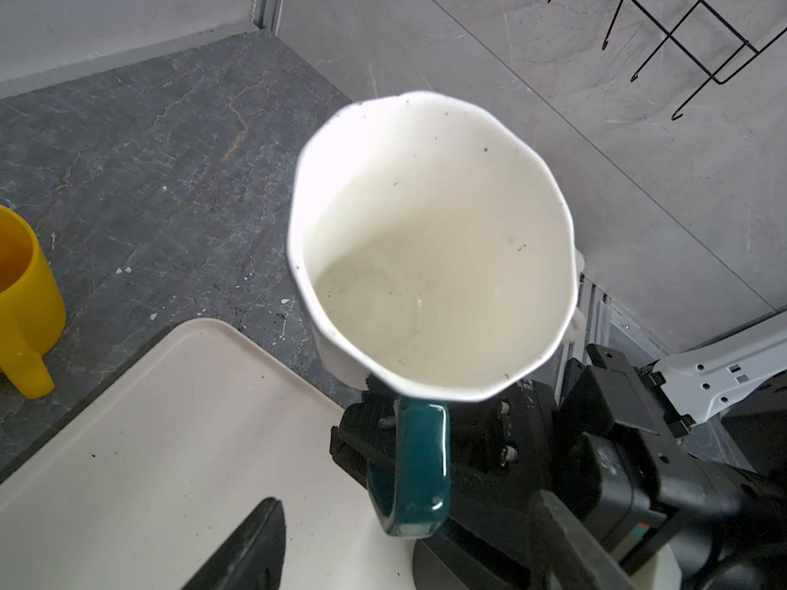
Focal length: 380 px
A guess about which side of the yellow mug at <0, 305> the teal mug at <435, 215> is on turned out incorrect. Which side was guessed, left or right?
1. left
2. right
=> 1
Of the two upright gridlines in a rule-of-thirds overlay, which one, left or right, is closer to the beige plastic tray at <56, 568>?
1. left
2. right
=> 1
If the teal mug at <435, 215> were stacked directly on top of the yellow mug at <0, 305>, which way would the teal mug at <435, 215> have to shift sideways in the image: left or right?
1. left
2. right
=> 1
